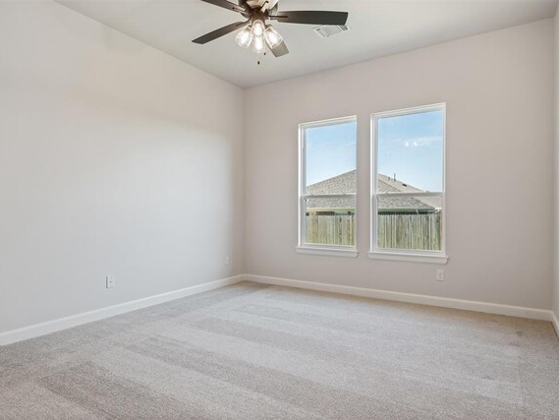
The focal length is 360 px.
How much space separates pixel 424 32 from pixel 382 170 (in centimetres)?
156

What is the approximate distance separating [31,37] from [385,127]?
12.3 feet

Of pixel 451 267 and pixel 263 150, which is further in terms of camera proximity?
pixel 263 150

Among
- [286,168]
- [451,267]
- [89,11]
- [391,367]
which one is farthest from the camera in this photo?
[286,168]

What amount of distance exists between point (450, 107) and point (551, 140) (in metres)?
1.00

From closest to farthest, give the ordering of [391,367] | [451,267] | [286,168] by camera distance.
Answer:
[391,367] → [451,267] → [286,168]

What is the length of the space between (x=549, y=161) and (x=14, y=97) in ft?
15.9

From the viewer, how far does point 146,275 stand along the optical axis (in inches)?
158

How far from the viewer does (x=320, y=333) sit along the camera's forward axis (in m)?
3.11

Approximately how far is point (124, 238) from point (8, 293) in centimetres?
113

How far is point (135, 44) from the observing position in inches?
152

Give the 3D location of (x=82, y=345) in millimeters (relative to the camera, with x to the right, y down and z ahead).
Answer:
(-1569, 1077, 2804)

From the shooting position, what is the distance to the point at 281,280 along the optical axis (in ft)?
16.8

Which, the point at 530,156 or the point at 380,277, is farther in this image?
the point at 380,277

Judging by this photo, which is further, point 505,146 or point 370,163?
point 370,163

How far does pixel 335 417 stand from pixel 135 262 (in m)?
2.81

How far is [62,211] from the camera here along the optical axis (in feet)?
10.5

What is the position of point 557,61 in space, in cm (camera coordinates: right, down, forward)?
(253, -135, 329)

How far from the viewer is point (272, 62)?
4480 mm

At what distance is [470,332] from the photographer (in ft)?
10.3

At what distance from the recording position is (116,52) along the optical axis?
367 centimetres

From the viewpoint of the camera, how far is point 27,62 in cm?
297

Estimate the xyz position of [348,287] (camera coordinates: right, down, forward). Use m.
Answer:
(0.88, 1.00, 4.59)
